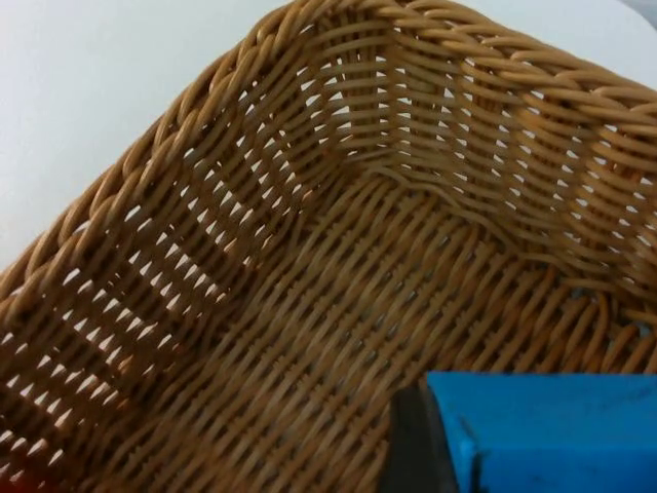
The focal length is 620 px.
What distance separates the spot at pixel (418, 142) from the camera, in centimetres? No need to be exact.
22 cm
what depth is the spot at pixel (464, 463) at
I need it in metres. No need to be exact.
0.08 m
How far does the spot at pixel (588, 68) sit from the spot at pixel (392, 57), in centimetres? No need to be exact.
6 cm
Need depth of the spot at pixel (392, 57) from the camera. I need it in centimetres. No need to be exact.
21 cm
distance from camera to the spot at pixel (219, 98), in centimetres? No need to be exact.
19 cm
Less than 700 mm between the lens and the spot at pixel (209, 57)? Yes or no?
yes
